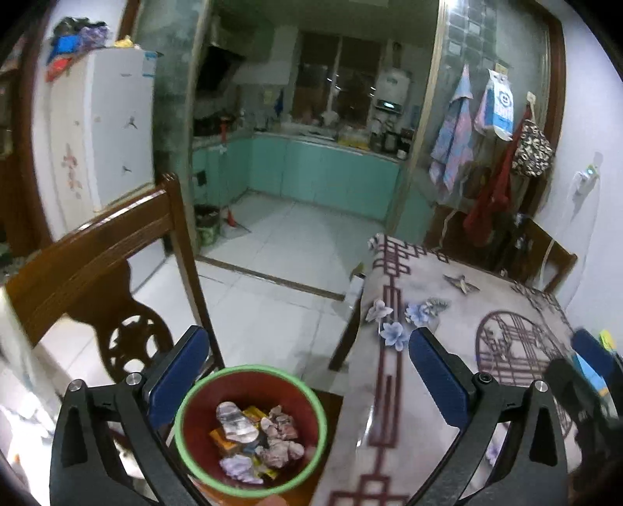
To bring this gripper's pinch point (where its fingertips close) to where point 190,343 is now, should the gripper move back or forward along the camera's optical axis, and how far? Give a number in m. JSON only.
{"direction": "back", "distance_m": 0.039}

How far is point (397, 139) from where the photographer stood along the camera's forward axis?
7.907 feet

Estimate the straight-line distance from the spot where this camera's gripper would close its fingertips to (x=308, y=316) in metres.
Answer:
1.291

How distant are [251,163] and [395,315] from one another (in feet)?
8.516

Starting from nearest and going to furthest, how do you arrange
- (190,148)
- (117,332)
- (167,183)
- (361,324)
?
(117,332), (167,183), (361,324), (190,148)

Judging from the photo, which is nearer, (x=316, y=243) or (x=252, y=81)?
(x=316, y=243)

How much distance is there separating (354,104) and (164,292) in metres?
2.856

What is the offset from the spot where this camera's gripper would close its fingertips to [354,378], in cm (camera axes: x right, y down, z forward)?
(7.5, 16.3, 21.3)

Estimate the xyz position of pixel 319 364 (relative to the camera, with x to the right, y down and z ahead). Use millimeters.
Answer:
(59, 552, 1121)

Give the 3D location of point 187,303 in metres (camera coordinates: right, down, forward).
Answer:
(-0.726, 0.290, 1.306)

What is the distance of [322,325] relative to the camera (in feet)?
4.381

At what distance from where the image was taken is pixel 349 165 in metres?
2.392

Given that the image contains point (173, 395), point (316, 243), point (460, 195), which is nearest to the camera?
point (173, 395)

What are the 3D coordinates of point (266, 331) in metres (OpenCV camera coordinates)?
(-0.225, 0.414, 1.250)

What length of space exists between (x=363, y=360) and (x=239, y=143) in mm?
2381

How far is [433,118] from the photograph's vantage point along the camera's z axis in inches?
33.53

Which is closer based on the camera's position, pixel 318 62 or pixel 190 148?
pixel 190 148

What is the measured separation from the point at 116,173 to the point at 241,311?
107.2cm

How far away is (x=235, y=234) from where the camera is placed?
1961mm

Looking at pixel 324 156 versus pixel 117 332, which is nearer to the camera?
pixel 117 332

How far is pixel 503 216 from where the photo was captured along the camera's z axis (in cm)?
100.6

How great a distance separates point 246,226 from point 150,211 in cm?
184.5

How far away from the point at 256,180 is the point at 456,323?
267.7 cm

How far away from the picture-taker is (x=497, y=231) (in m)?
1.070

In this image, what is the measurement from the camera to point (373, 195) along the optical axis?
8.237 feet

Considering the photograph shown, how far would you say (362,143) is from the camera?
2.571 metres

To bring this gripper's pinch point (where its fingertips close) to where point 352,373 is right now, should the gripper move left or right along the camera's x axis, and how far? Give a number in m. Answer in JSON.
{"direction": "right", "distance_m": 0.075}
